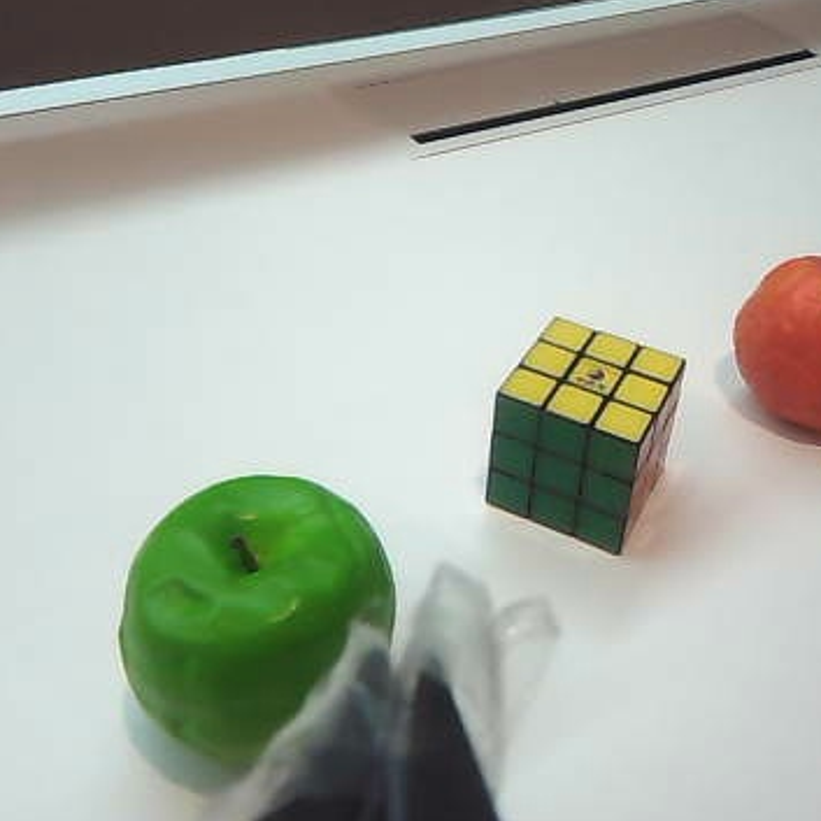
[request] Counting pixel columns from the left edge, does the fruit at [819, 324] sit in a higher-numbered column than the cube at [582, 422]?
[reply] Yes
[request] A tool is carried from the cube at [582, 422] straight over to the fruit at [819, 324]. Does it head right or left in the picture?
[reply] Right
